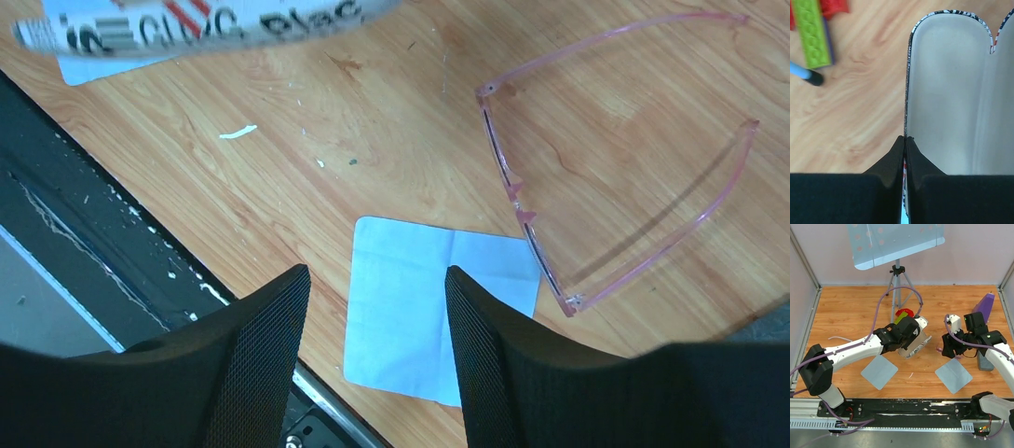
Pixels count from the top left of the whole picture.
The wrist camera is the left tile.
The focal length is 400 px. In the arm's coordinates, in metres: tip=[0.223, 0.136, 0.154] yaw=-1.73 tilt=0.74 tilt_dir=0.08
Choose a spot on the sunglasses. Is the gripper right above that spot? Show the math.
Sunglasses: pixel (515, 190)
Going straight down, the gripper lands at: (426, 218)
Gap right in the image ≈ 0.060 m
Gap up in the image ≈ 0.022 m
Image right, in the arm's axes = (cos(yaw), sin(yaw)) = (cos(-1.73), sin(-1.73)) = (-0.159, -0.987)
Image up, in the arm's axes = (-sin(yaw), cos(yaw)) = (0.987, -0.159)
Move = gap right · image right + gap up · image up = 0.060 · (-0.159, -0.987) + 0.022 · (0.987, -0.159) = (0.012, -0.063) m
Goal = tip + move = (0.223, 0.136) + (0.012, -0.063) = (0.235, 0.073) m
Distance to move = √(0.012² + (-0.063)²) = 0.064 m
Lined up (within 0.02 m)? 0.064 ≥ 0.02, so no
